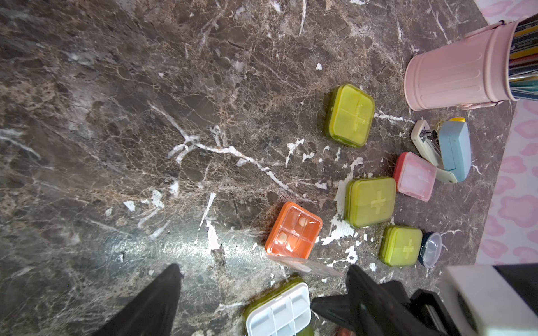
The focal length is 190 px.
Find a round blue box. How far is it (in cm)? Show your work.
Pixel: (430, 249)
Edges: (426, 267), (435, 232)
Size in pixels = sqrt((435 - 426)**2 + (267 - 232)**2) = 36 px
True size ~ 7.4 cm
Distance from the camera = focal length * true size / size in pixels = 190 * 7.4 / 36 = 39.1 cm
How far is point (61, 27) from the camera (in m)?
0.142
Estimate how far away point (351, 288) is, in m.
0.092
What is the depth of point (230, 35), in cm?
19.5
